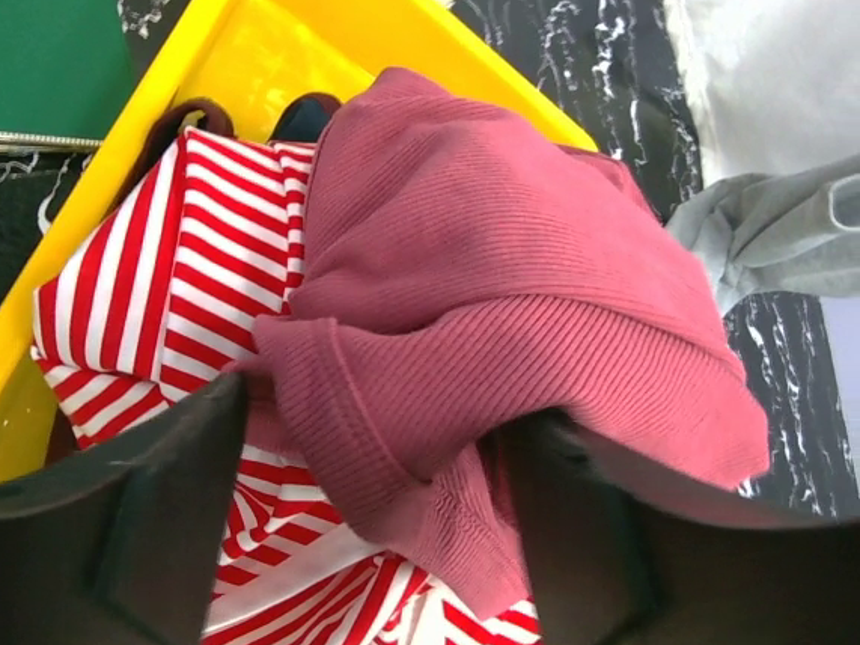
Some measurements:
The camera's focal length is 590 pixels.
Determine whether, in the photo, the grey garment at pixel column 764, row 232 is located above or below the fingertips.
above

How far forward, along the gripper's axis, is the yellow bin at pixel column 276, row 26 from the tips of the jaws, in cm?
25.7 centimetres

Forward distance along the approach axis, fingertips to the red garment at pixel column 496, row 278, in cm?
0.7 centimetres

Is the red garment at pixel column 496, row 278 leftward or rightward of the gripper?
right

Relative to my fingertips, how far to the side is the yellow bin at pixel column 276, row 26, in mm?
left 59 millimetres

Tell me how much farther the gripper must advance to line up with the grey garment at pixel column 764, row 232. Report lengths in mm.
257 millimetres

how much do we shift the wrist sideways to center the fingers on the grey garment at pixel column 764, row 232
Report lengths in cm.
right 29.3 centimetres

